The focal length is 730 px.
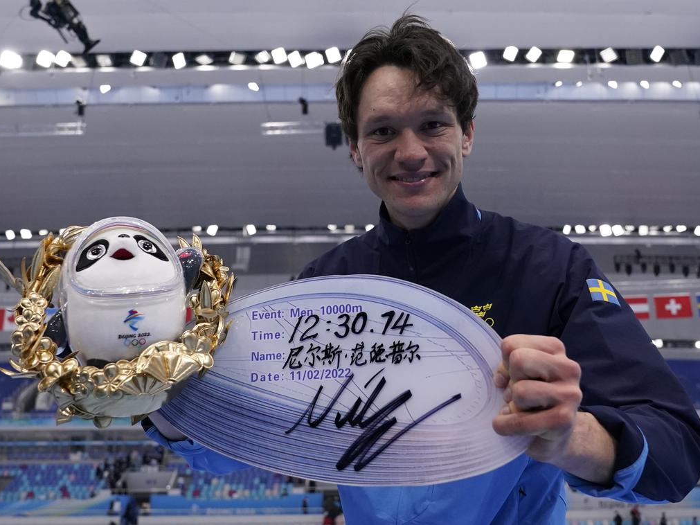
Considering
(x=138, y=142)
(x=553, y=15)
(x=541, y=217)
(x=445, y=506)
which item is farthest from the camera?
(x=541, y=217)

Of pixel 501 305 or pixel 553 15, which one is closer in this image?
pixel 501 305

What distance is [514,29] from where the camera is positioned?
29.5ft

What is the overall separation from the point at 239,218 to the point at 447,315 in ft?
47.8

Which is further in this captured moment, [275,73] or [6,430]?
[6,430]

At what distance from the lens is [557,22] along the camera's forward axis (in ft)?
29.0

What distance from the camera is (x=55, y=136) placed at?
12.4 metres

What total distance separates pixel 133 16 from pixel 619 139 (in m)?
8.01

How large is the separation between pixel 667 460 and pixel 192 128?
38.8 feet

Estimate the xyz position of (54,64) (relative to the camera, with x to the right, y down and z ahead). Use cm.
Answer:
(-387, -259, 958)

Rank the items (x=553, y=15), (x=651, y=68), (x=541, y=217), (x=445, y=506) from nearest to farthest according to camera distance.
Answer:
(x=445, y=506)
(x=553, y=15)
(x=651, y=68)
(x=541, y=217)

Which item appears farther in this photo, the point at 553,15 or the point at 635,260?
the point at 635,260

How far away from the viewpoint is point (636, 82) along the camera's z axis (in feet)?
35.3

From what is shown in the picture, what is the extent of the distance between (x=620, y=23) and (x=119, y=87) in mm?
7152

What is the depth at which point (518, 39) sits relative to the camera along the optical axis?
9247 millimetres

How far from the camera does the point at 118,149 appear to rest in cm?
1254

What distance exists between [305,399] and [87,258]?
13.4 inches

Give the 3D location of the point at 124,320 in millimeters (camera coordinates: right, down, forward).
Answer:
(-279, 71, 905)

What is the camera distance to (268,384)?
1.00 metres

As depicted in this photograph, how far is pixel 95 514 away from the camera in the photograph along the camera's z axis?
11513 millimetres

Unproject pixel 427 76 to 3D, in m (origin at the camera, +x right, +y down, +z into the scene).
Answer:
(0.11, -0.26, 1.02)

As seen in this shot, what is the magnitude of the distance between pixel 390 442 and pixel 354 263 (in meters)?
0.39

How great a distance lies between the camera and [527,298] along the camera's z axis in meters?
1.01
